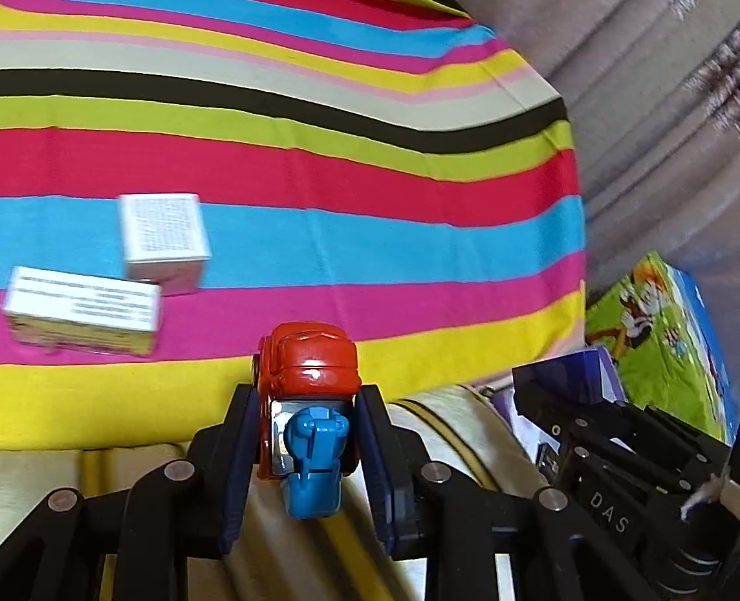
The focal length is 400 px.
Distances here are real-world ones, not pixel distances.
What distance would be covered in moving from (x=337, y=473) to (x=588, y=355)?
13.8 centimetres

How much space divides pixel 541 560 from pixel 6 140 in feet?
1.048

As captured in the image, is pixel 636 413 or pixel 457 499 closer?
pixel 457 499

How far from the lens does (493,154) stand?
0.460 m

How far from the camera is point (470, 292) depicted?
1.144ft

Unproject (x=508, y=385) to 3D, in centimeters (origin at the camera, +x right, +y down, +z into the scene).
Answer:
(11.7, 7.0, 31.9)

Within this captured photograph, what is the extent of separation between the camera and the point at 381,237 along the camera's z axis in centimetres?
31.4

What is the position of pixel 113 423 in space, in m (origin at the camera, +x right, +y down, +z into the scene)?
(-0.113, 0.057, 0.148)

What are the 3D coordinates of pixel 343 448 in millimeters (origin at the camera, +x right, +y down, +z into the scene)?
(-6, 41, 107)

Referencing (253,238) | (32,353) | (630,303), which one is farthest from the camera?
(630,303)

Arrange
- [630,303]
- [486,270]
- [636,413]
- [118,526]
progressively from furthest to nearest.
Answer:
[630,303] > [486,270] > [636,413] > [118,526]

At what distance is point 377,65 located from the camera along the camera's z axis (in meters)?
0.488

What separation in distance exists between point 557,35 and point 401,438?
0.673m

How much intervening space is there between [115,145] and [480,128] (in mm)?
426

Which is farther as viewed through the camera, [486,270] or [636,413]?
[486,270]

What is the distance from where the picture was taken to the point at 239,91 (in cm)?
31.0

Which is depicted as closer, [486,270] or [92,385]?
[92,385]

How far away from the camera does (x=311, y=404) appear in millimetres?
110

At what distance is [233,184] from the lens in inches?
9.99

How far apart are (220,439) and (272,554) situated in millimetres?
61

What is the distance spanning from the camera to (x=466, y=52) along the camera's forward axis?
1.725ft

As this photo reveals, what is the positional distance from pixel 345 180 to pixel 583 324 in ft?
1.112

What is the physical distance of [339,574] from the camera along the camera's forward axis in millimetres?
115
